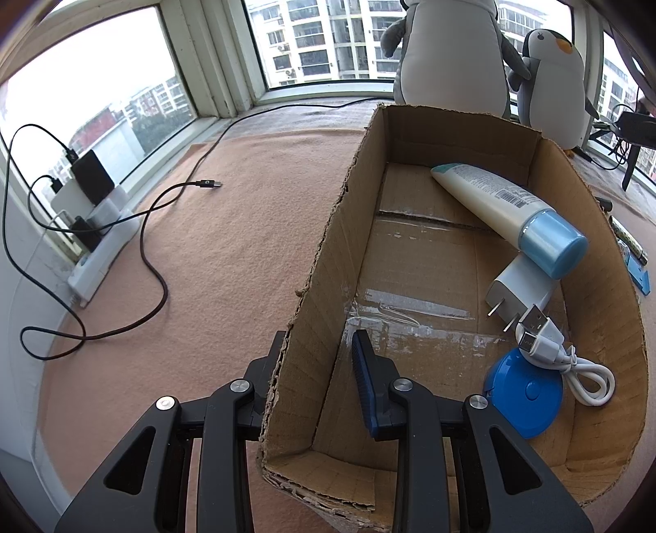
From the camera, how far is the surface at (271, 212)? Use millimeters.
211 millimeters.
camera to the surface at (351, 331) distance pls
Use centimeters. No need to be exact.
It's roughly 13 centimeters from the lens.
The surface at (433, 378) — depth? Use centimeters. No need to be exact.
I'd estimate 11 centimeters.
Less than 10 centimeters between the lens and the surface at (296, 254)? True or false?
false
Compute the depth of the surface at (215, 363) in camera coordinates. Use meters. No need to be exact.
0.14 meters, roughly.
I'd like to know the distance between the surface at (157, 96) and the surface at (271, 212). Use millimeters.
Looks like 387 millimeters.
